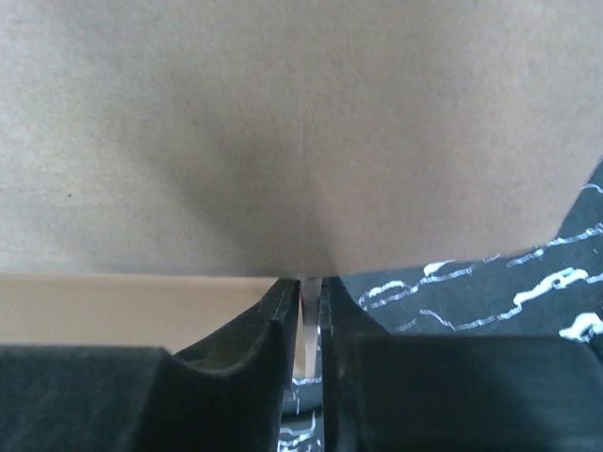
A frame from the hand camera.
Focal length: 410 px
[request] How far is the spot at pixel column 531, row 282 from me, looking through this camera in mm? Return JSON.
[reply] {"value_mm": 277}
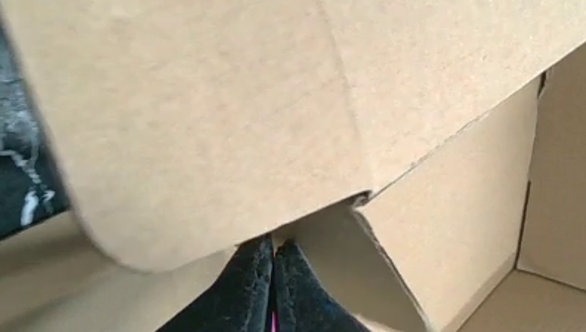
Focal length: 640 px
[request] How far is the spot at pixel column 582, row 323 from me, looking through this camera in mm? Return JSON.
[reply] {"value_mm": 367}
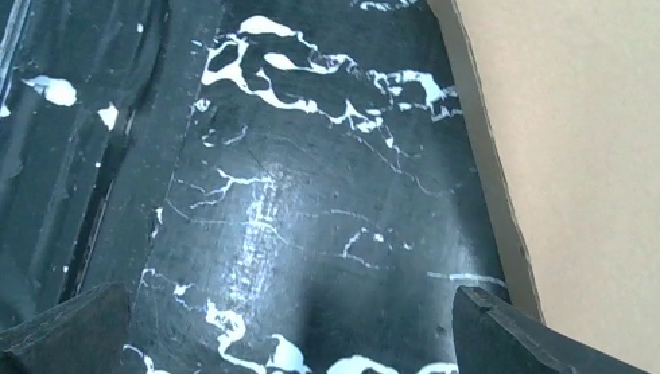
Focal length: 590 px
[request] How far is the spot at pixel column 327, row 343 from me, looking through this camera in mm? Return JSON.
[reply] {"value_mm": 265}
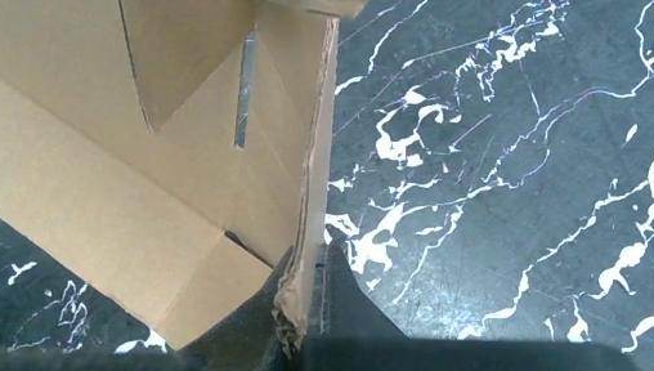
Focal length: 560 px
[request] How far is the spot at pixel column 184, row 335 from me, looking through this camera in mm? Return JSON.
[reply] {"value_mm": 250}
